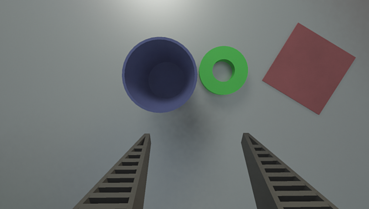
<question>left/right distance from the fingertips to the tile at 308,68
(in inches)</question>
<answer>7.0 inches right.</answer>
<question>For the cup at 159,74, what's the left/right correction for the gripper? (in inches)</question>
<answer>1.7 inches left.</answer>
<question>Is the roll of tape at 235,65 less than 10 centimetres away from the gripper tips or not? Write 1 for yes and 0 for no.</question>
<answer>0</answer>
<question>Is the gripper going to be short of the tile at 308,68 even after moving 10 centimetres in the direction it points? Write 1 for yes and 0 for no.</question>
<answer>1</answer>
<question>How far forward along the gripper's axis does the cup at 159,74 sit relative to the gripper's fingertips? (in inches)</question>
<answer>6.8 inches.</answer>
